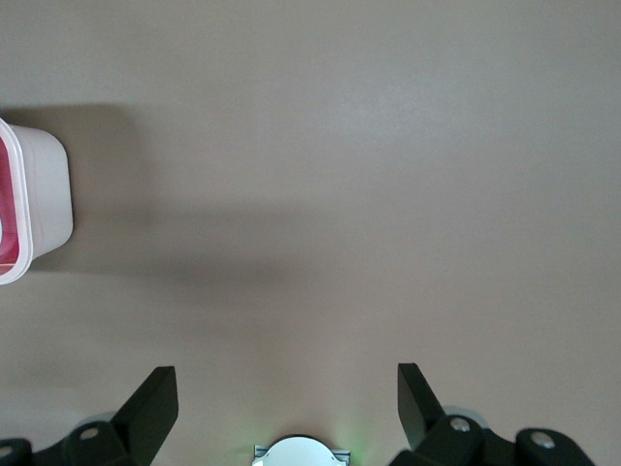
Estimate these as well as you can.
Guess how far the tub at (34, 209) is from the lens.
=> Its depth is about 51.7 cm.
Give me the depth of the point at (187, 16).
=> Estimated at 56.6 cm.
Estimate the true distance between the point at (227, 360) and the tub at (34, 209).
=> About 39.3 cm apart.
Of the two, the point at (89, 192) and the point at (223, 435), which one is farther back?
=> The point at (223, 435) is more distant.
